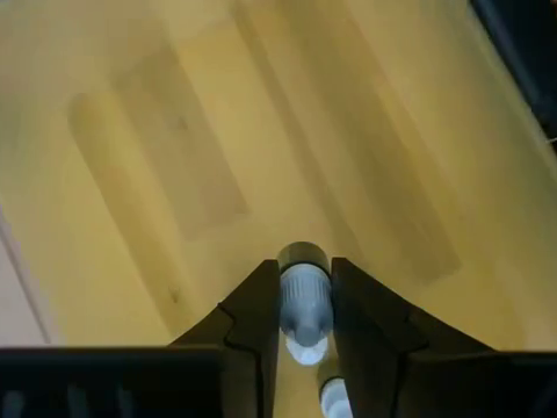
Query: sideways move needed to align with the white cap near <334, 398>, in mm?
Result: 15 right
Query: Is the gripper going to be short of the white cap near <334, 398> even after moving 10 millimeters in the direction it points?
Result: Yep
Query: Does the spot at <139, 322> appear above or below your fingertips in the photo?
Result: Below
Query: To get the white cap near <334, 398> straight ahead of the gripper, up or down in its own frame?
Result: down
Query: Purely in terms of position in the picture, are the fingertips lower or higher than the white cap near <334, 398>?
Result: Higher
